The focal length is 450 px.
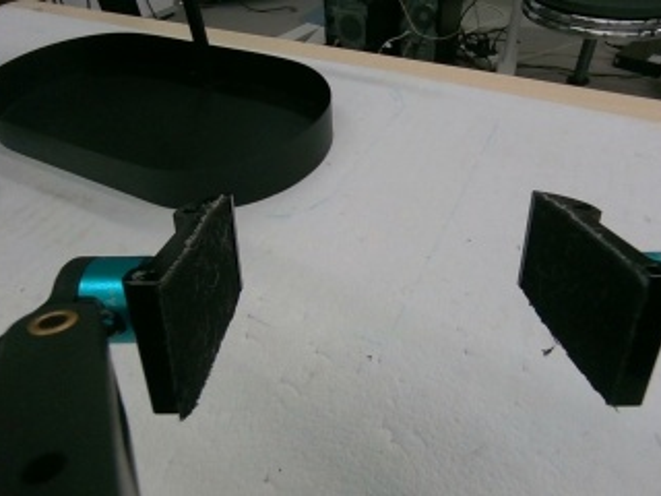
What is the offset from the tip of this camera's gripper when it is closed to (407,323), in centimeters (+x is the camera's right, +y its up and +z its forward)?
(2.3, -2.8, 9.3)

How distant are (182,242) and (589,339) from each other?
3.15 inches

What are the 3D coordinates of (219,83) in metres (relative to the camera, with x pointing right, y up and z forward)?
(-0.094, 0.141, 0.386)

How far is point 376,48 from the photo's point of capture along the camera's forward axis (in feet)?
5.172

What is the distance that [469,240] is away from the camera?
240 mm

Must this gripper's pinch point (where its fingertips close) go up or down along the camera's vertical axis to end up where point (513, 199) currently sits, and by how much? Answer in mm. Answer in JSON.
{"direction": "up", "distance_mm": 35}

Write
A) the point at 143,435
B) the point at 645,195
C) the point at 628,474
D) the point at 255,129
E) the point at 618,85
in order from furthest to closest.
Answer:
1. the point at 618,85
2. the point at 255,129
3. the point at 645,195
4. the point at 143,435
5. the point at 628,474

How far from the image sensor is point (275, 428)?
176 millimetres

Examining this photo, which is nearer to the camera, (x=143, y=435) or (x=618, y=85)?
(x=143, y=435)

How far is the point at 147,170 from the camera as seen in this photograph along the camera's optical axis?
0.259 m

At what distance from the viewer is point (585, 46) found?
971 millimetres

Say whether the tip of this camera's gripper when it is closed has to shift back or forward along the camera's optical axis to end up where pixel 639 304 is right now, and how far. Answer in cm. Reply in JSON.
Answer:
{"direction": "back", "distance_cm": 4.3}

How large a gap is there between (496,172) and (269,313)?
168mm

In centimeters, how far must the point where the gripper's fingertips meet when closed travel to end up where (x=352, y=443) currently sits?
8.9

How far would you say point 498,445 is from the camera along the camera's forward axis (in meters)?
0.165

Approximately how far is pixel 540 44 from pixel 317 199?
2.080m

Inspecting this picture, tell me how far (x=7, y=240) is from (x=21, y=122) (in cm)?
15.2

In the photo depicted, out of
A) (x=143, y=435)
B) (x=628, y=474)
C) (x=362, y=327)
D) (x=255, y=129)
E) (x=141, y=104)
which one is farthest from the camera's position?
(x=141, y=104)

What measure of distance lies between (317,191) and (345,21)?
1431 mm

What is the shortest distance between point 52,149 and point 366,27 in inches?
55.14

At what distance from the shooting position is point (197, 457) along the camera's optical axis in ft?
0.560

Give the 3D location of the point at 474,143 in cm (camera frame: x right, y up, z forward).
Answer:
(9.8, 7.1, 30.3)

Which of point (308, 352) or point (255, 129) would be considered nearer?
point (308, 352)

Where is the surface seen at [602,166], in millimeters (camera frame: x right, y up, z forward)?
(172, 52, 277)

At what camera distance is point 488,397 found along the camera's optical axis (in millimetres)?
177

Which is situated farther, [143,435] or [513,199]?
[513,199]

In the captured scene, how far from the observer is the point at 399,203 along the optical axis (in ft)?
0.869
